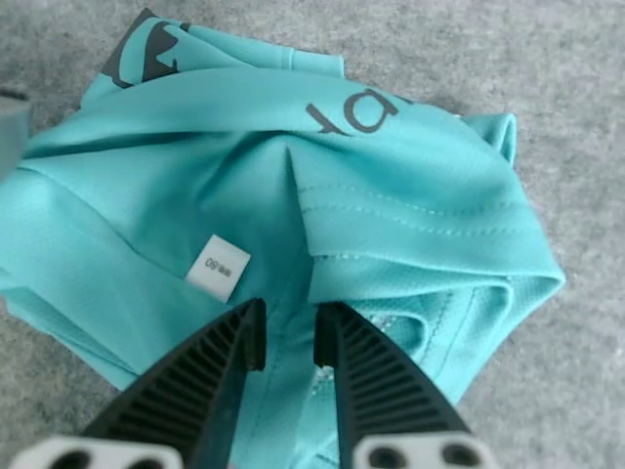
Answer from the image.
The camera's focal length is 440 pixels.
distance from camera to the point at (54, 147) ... 13.7 centimeters
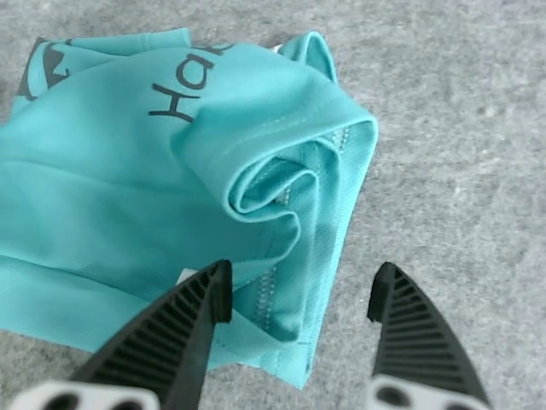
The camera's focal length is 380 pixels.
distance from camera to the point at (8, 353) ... 19.1 centimeters
